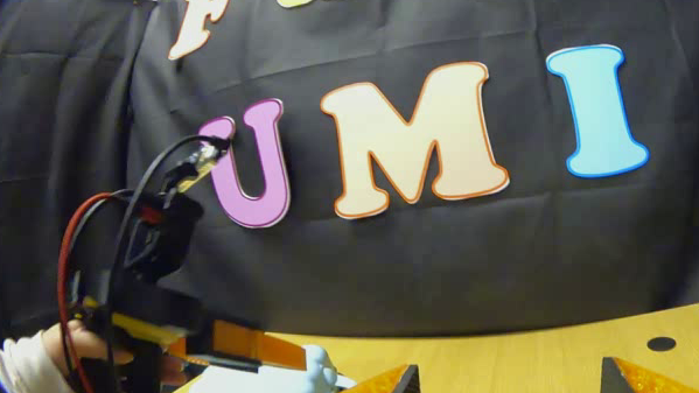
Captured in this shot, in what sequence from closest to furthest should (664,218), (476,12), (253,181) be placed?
(664,218), (476,12), (253,181)

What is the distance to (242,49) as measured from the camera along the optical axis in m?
0.92

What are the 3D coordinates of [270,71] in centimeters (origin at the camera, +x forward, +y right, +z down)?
(86.7, -22.1, -33.6)

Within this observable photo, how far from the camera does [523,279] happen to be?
0.64 m

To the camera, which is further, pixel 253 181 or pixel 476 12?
pixel 253 181

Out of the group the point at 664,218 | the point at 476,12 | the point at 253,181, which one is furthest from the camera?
the point at 253,181

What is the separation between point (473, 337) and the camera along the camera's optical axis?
0.70 metres

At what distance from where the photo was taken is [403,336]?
782 millimetres

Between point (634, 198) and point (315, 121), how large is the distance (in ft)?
2.23

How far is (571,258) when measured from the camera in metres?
0.60

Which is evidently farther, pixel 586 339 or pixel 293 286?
pixel 293 286

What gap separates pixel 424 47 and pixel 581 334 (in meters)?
0.76

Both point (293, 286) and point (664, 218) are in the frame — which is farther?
point (293, 286)

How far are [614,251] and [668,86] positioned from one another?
0.41 metres

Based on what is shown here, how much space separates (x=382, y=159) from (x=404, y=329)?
1.378 ft

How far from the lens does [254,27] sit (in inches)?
35.98

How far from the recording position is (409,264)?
0.74 metres

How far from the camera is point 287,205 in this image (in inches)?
32.21

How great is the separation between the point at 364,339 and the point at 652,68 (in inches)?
36.92

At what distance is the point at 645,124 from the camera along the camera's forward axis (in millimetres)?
524

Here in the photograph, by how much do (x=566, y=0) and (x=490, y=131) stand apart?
0.40 m

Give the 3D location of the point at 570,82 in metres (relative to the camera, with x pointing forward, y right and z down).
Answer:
(0.599, 0.409, -0.266)

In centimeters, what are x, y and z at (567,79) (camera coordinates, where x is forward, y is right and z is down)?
(60.2, 40.5, -27.2)
